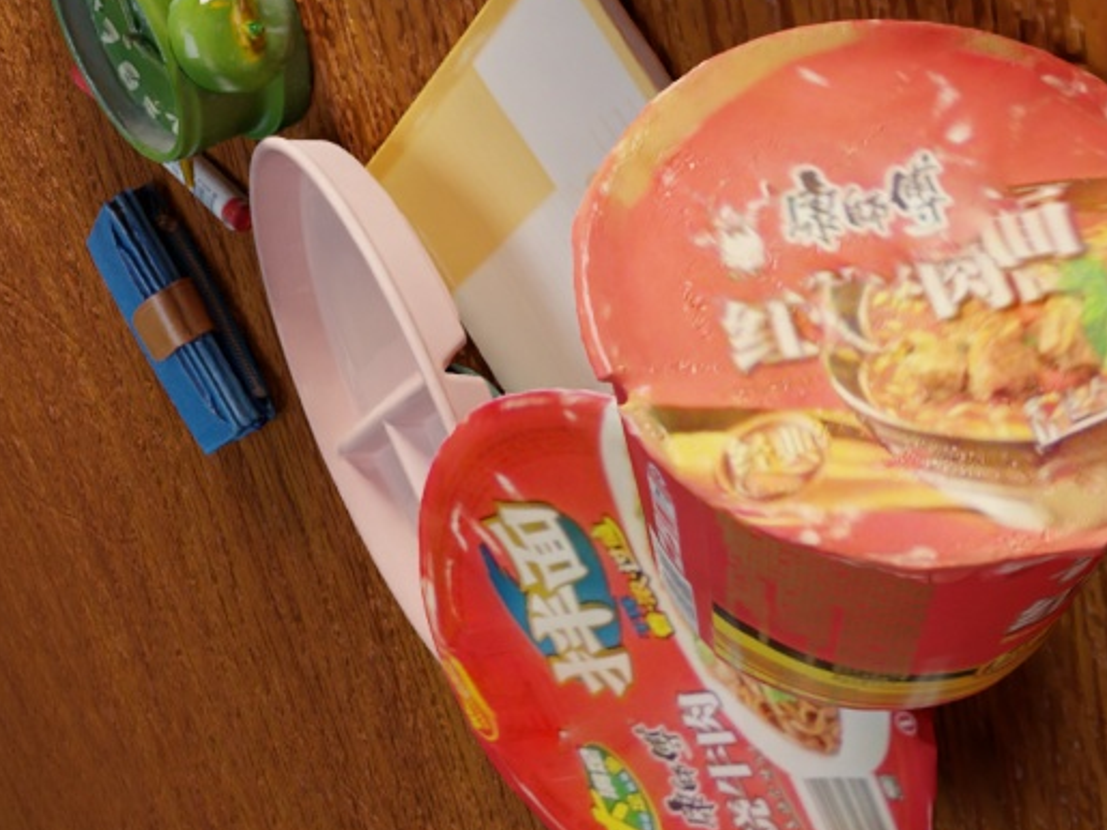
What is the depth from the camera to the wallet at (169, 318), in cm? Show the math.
Opposite edges: (111, 197), (247, 436)
Real size across the line of sight: about 13.8 cm
Size in pixels = sqrt((247 - 111)^2 + (436 - 197)^2) = 275 px
Focal length: about 1970 px
Distance = focal length * real size / size in pixels = 1970 * 13.8 / 275 = 98.9 cm
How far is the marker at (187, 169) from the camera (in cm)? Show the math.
Opposite edges: (75, 64), (248, 231)
Real size across the line of sight: about 11.1 cm
Size in pixels = sqrt((248 - 75)^2 + (231 - 64)^2) = 240 px
Distance = focal length * real size / size in pixels = 1970 * 11.1 / 240 = 91.1 cm
